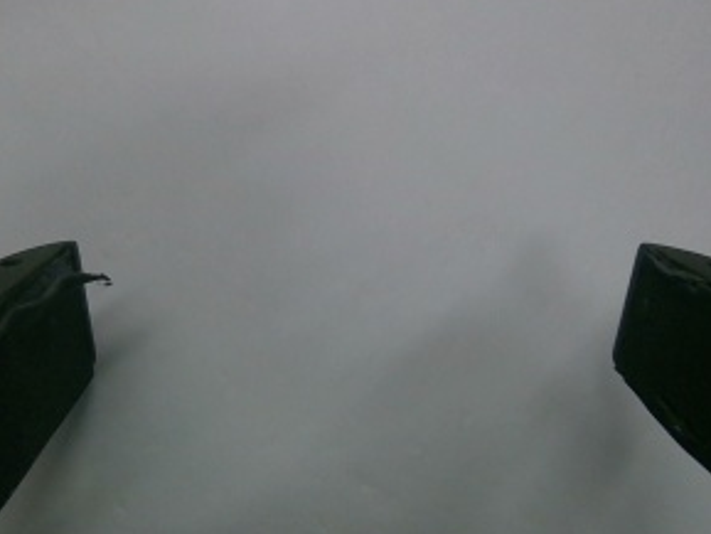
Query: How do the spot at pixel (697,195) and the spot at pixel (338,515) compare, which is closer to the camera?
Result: spot at pixel (338,515)
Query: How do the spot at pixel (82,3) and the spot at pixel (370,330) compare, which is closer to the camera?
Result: spot at pixel (370,330)
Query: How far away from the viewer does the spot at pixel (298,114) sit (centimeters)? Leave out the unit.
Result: 12.4
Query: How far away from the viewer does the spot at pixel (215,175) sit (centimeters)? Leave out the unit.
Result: 11.3
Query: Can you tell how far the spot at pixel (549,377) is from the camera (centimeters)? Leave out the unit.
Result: 10.8
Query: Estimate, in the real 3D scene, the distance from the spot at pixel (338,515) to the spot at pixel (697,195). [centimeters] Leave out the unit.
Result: 11.3
